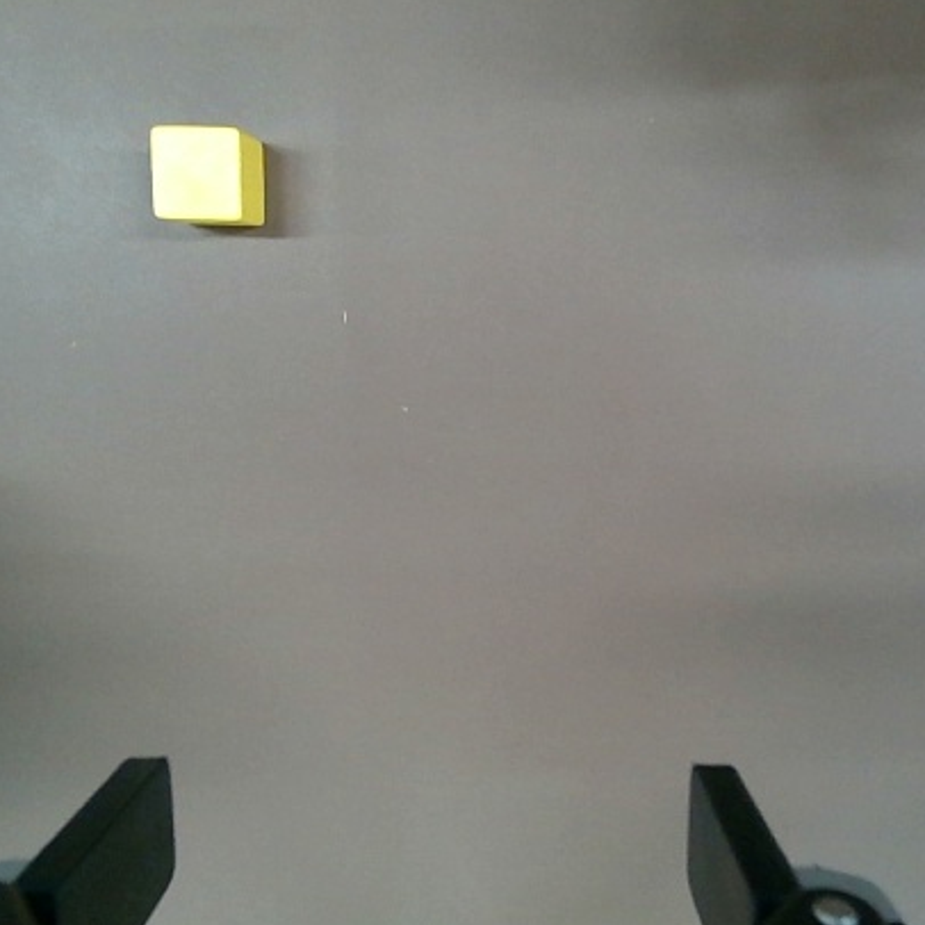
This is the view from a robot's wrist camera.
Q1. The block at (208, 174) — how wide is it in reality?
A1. 0.064 m

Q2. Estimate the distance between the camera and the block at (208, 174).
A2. 0.485 m

